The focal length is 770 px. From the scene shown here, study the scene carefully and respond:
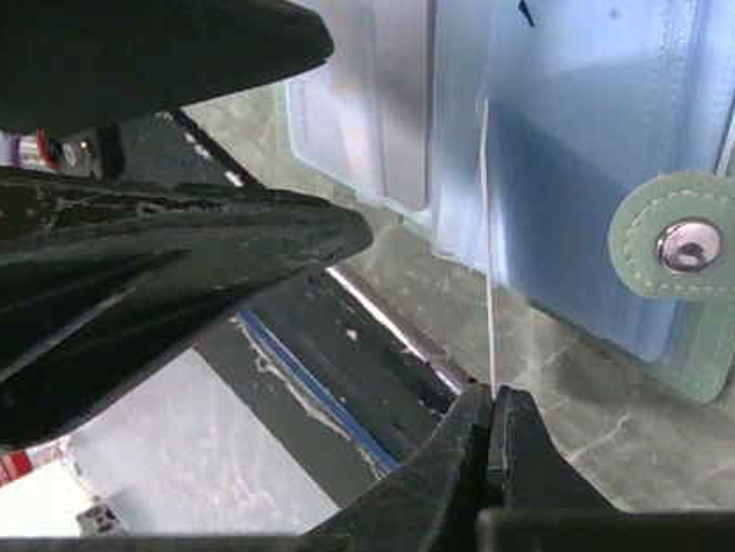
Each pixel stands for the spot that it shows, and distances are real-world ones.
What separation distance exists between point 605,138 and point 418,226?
73 mm

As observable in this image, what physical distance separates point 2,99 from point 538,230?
116mm

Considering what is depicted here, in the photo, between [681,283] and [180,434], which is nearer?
[681,283]

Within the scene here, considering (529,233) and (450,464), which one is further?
(529,233)

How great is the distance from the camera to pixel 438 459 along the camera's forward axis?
103mm

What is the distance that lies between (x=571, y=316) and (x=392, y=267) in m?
0.078

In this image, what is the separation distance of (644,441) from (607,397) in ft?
0.047

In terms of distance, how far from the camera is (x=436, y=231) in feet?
0.661

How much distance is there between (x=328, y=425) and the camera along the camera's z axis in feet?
0.992

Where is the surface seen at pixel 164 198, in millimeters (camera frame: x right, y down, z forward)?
(-32, -13, 136)

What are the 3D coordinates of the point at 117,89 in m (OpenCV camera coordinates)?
(-0.052, -0.040, 0.181)

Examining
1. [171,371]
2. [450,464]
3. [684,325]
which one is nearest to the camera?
[450,464]

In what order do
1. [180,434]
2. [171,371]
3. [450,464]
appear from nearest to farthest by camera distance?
[450,464], [171,371], [180,434]

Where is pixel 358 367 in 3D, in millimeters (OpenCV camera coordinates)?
(-2, 33, 278)

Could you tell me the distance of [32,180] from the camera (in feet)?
0.438

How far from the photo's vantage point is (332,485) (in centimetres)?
32.4

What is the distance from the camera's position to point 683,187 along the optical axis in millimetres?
101

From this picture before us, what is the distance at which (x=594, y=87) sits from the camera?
14.4cm

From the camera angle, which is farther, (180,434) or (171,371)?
(180,434)

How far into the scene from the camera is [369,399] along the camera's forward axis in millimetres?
280

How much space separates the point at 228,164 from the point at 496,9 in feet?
0.540

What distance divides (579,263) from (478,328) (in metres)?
0.057

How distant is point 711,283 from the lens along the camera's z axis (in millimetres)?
111
